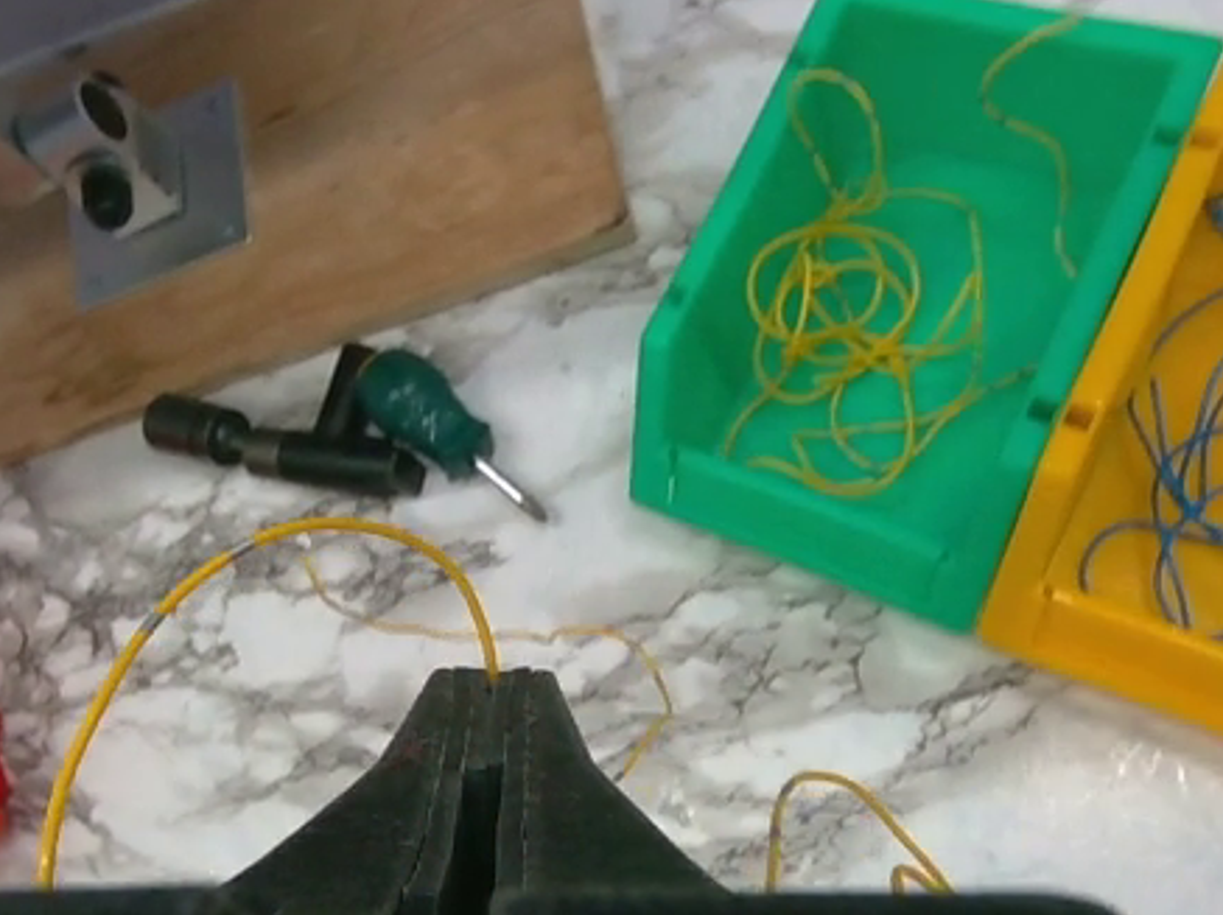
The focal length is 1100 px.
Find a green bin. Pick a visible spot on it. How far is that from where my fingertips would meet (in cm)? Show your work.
Where the fingertips would meet: at (496, 697), depth ≈ 14.9 cm
Green bin: at (815, 505), depth ≈ 34.4 cm
Forward = object depth - fingertip depth = 34.4 - 14.9 = 19.5 cm
Right of the fingertips ≈ 9.2 cm
Down from the fingertips ≈ -3.4 cm
Straight-line distance = √(forward² + right² + down²) = √(19.5² + 9.2² + (-3.4)²) = 21.8 cm
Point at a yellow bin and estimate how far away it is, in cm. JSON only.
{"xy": [1151, 633], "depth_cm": 30.1}
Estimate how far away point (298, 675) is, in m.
0.443
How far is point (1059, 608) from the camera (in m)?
0.312
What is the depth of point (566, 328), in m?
0.447
